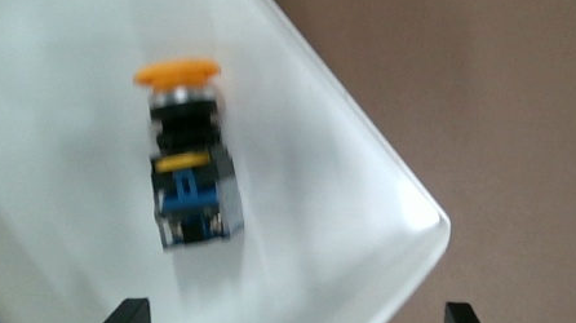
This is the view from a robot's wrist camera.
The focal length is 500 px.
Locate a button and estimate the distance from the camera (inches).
(187, 159), 8.2 inches

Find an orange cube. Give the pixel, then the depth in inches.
Not in this picture

